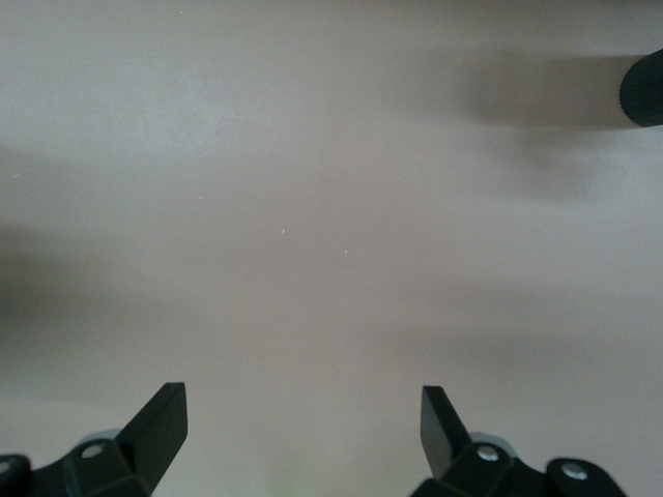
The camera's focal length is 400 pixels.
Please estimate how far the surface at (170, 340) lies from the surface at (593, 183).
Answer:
68 centimeters
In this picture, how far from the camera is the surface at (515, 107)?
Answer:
56 centimeters
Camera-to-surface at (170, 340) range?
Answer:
63 centimeters
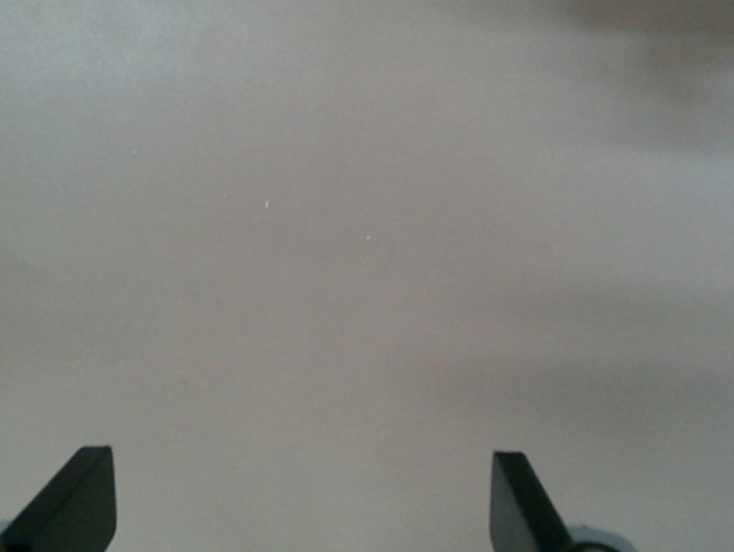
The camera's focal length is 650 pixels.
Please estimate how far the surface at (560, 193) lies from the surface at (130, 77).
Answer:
40 centimeters
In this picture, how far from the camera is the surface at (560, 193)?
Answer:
59 centimeters
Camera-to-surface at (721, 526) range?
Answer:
67 centimeters
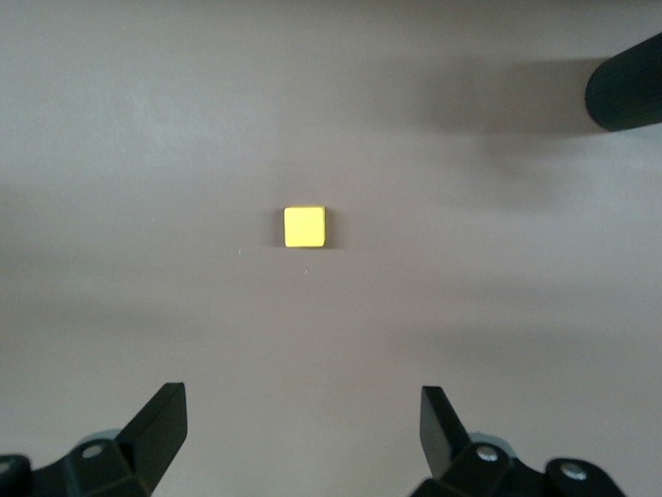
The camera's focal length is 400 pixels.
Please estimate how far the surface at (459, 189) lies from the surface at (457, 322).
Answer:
19 centimeters
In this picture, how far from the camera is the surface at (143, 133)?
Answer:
54 centimeters
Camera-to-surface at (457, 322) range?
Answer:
58 centimeters
